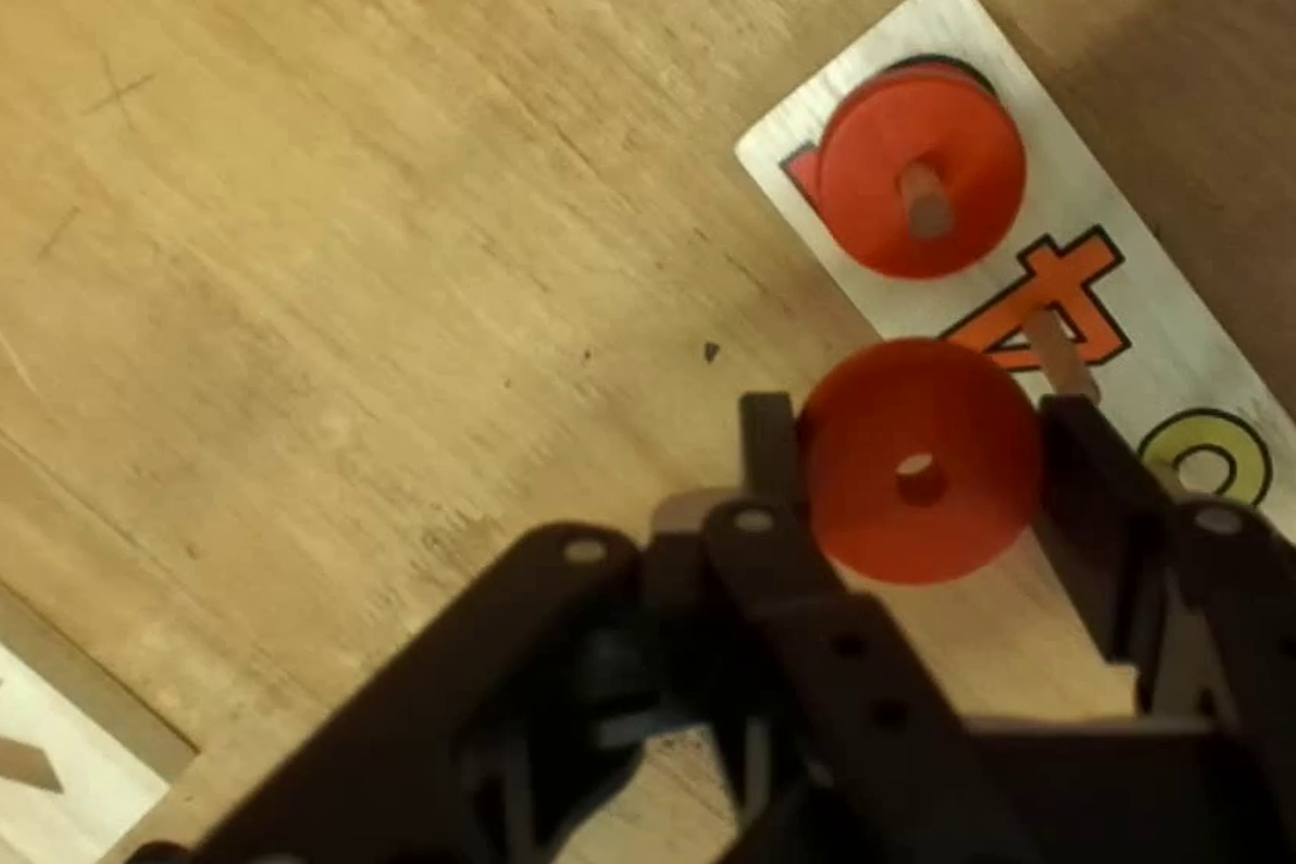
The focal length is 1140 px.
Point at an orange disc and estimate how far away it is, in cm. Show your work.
Location: (918, 425)
Edge pixels: (904, 339), (939, 582)
Size in pixels = sqrt((939 - 904)^2 + (582 - 339)^2) = 246 px
Real size ≈ 3.5 cm
Distance = focal length * real size / size in pixels = 1140 * 3.5 / 246 = 16.2 cm
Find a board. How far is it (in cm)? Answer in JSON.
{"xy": [1076, 265], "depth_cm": 23.1}
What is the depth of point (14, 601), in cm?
29.6
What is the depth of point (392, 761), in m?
0.09
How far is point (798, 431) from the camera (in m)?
0.16
